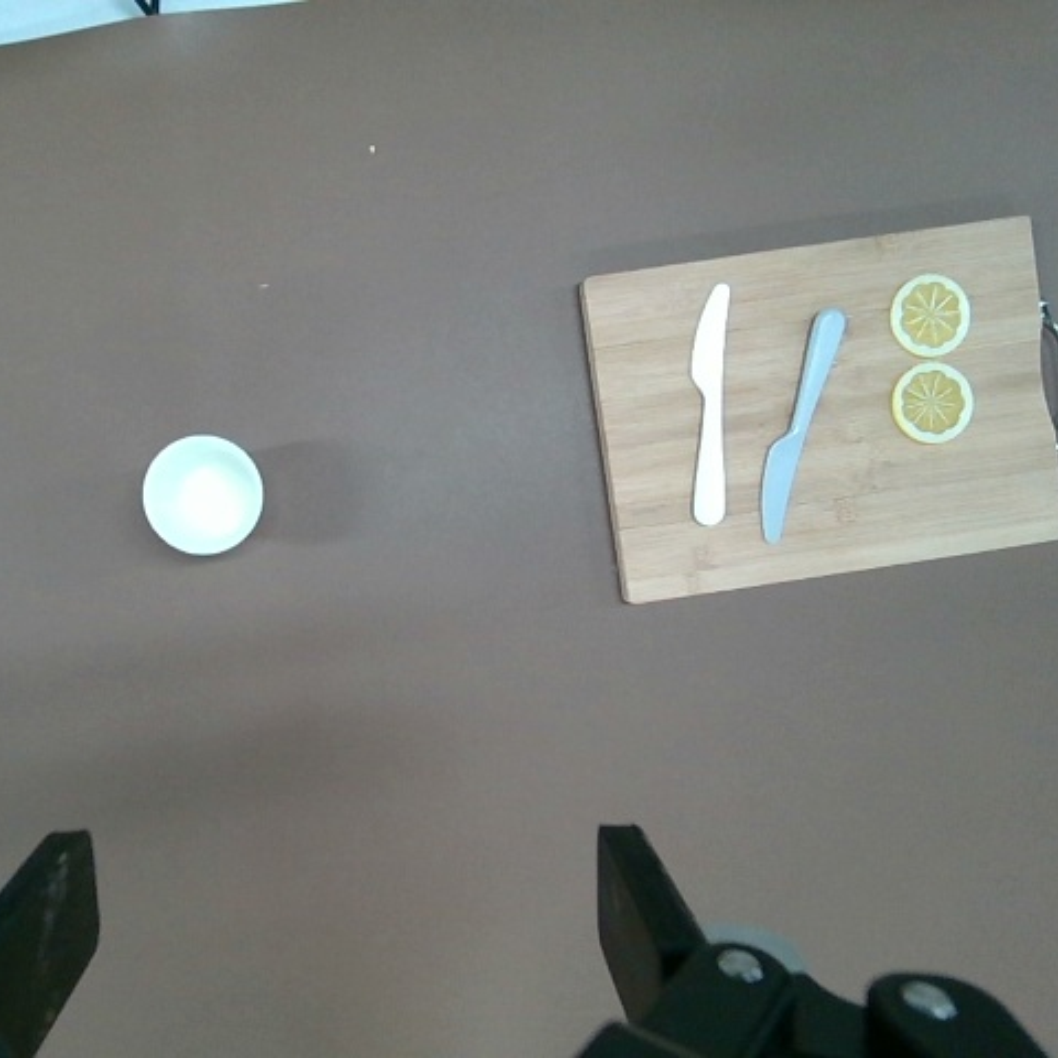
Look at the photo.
Prompt: check: width of the wooden cutting board seen at (884,497) < 26cm?
Response: no

Prompt: depth from camera for the wooden cutting board seen at (884,497)
In centimeters, please.
Response: Close to 62.2cm.

